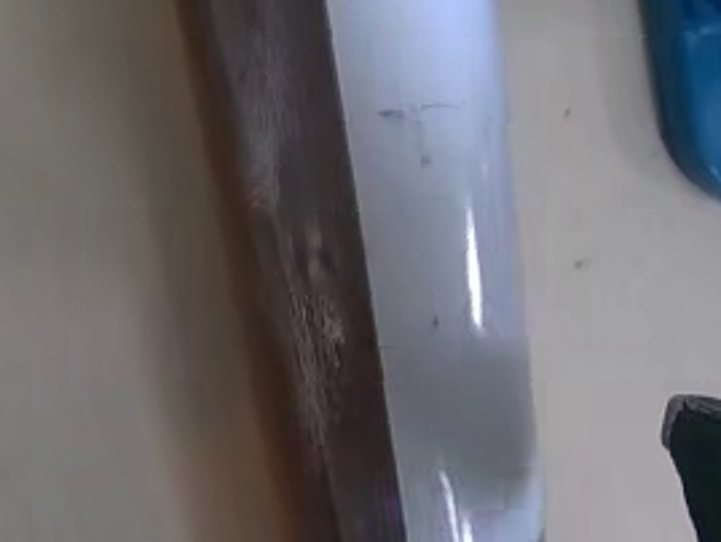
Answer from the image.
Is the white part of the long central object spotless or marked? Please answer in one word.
Marked
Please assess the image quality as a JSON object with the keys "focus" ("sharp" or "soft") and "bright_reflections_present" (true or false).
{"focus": "soft", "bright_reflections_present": true}
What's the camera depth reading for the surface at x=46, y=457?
112 millimeters.
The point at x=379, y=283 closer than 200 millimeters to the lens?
Yes.
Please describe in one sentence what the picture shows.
The picture is a close view of a long object, dark brown on one side and pale on the other, against a beige surface, with part of a blue object at the upper right and a dark tip at the lower right.
